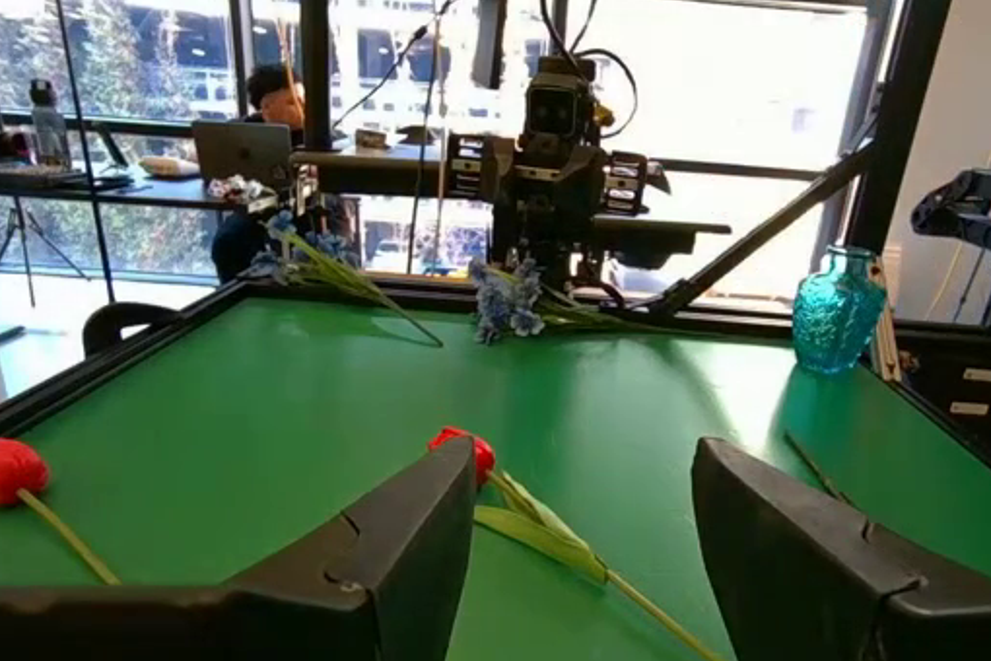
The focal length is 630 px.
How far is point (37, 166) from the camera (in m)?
2.05
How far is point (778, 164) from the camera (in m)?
3.50
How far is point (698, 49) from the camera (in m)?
3.31
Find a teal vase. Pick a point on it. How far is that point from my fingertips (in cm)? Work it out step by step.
Where the fingertips would meet: at (590, 460), depth ≈ 11.0 cm
Teal vase: at (840, 304), depth ≈ 64.5 cm
Forward = object depth - fingertip depth = 64.5 - 11.0 = 53.5 cm
Right of the fingertips ≈ 30.7 cm
Down from the fingertips ≈ -6.7 cm
Distance = √(forward² + right² + down²) = √(53.5² + 30.7² + (-6.7)²) = 62.0 cm
